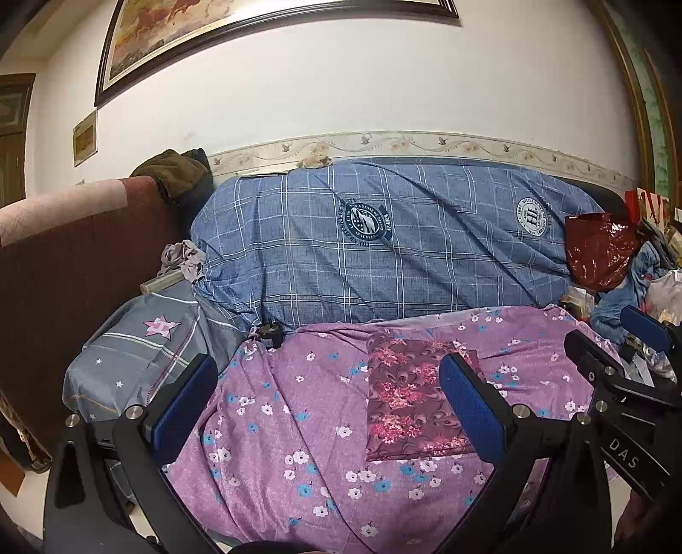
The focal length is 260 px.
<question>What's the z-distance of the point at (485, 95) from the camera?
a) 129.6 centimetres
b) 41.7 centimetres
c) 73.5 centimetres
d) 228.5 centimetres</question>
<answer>c</answer>
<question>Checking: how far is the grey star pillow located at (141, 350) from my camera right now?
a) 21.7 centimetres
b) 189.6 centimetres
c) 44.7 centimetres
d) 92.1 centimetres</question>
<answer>c</answer>
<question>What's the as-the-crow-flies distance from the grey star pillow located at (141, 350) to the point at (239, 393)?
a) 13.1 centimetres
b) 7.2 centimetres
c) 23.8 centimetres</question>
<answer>c</answer>
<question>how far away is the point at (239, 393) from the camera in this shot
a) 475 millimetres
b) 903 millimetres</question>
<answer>a</answer>
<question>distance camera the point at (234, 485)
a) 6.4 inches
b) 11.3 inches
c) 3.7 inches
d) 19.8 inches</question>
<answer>b</answer>
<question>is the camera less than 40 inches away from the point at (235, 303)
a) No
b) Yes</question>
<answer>b</answer>
